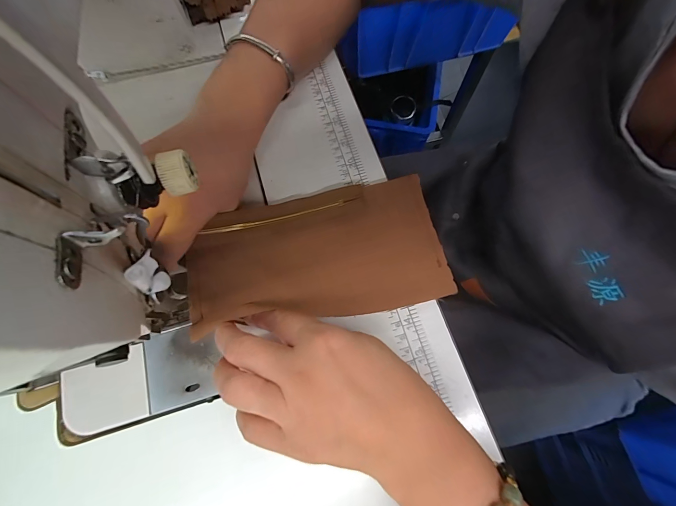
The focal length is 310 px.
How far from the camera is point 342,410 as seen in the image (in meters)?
0.172

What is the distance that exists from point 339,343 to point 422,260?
0.112 metres

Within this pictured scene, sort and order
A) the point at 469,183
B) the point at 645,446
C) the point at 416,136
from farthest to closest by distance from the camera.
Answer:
the point at 416,136 > the point at 645,446 > the point at 469,183

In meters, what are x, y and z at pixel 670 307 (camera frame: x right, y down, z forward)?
(0.192, 0.032, 0.178)

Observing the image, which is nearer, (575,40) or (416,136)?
(575,40)

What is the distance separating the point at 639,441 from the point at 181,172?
2.362 feet

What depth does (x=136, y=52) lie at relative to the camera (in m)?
0.301

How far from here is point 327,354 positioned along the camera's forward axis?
180 millimetres

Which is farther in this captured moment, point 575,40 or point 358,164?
point 358,164

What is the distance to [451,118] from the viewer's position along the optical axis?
93.2 centimetres

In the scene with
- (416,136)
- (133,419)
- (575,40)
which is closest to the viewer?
(575,40)

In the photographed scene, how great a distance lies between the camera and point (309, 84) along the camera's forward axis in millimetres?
318

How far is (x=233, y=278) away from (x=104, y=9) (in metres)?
0.254

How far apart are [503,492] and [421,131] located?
2.584 feet

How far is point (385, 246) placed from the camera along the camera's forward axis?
261mm

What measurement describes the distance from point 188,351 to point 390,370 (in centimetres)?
15.7

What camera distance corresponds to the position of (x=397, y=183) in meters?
0.278

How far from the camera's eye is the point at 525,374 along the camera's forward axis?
0.312 metres

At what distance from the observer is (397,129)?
31.49 inches

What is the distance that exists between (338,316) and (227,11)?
0.353 m

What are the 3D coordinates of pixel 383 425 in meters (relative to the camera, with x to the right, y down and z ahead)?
(0.025, 0.096, 0.171)

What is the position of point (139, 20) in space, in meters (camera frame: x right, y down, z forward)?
(-0.180, -0.211, 0.280)

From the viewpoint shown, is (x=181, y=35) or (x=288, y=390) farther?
(x=181, y=35)
